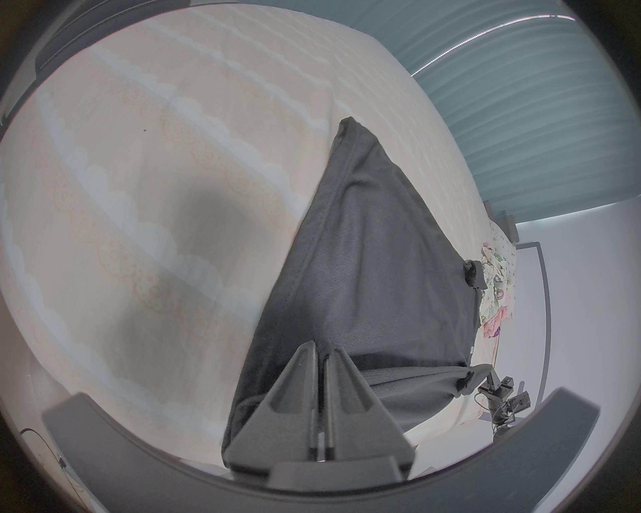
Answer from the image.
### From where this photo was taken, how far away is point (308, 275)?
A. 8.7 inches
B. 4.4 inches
B

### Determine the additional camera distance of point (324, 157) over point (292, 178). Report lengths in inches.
0.8 inches

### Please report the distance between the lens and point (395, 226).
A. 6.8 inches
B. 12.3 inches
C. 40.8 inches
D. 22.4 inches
A

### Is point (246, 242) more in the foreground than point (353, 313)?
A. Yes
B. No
A

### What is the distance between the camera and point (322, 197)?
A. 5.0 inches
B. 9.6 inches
A

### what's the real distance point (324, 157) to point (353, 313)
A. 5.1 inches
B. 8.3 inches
A

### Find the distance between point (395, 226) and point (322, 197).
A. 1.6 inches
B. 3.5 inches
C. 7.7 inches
B

